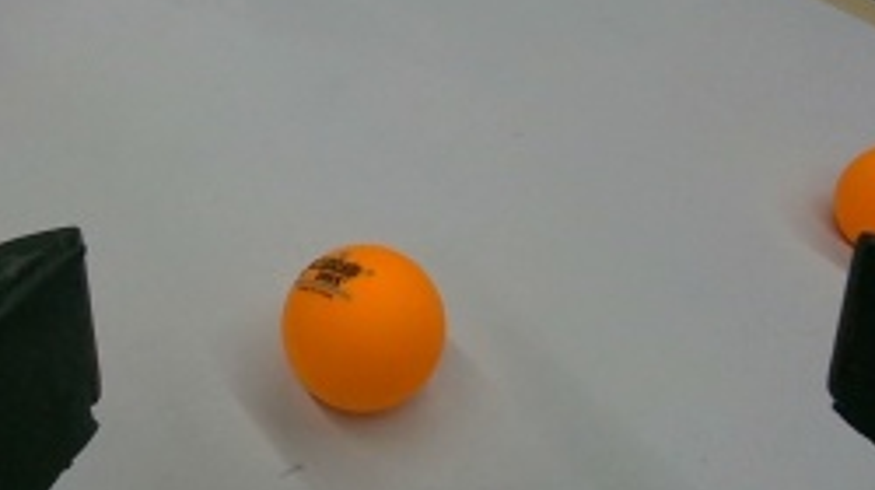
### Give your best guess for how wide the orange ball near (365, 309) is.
about 0.036 m

